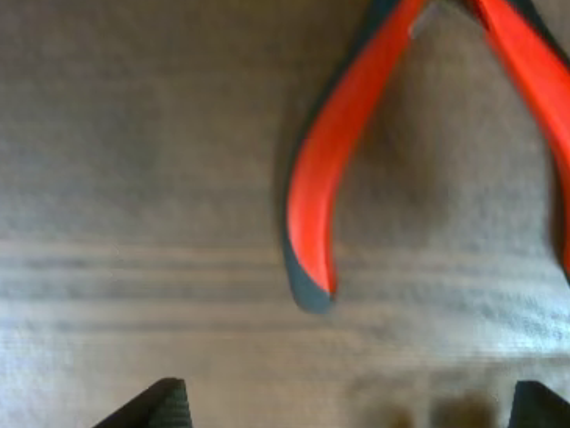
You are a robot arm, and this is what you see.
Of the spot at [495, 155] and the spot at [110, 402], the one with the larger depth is the spot at [110, 402].
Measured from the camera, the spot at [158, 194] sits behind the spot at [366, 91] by 3 centimetres.
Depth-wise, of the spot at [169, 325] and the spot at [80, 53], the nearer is the spot at [80, 53].
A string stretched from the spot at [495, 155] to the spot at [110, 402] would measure 13 centimetres.
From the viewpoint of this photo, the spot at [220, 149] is 13 centimetres away.
